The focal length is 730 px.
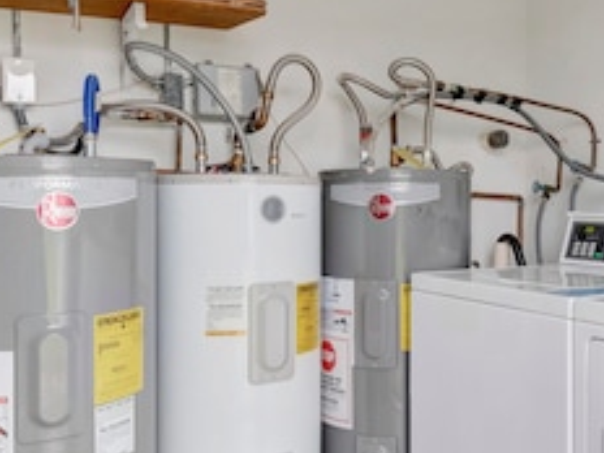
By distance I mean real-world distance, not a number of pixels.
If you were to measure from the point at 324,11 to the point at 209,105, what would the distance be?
1.65ft

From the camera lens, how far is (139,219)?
1645 mm

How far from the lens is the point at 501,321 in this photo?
5.04 ft

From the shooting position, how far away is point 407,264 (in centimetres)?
192

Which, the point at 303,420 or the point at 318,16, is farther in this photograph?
the point at 318,16

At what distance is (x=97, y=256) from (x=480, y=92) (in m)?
1.45

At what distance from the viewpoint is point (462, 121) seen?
2579 millimetres

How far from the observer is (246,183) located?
1765 mm

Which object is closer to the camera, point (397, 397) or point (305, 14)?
point (397, 397)

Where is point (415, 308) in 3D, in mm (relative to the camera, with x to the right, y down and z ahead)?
(300, 211, 1868)

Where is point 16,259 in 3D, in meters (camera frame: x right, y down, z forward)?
(-0.50, 0.06, 1.50)

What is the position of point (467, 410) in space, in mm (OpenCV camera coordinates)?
(388, 426, 1658)

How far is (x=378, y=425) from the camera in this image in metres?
1.95

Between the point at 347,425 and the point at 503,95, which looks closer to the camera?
the point at 347,425

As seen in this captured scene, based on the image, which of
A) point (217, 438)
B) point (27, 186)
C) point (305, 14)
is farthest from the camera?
point (305, 14)

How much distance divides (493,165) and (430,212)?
794 mm

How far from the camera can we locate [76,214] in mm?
1524

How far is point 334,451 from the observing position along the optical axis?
80.2 inches

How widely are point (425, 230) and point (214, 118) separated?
76 cm

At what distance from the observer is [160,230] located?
6.01 ft

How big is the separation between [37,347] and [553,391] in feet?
3.22

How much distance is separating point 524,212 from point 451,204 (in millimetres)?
808

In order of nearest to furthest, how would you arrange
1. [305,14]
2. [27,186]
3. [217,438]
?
[27,186] < [217,438] < [305,14]
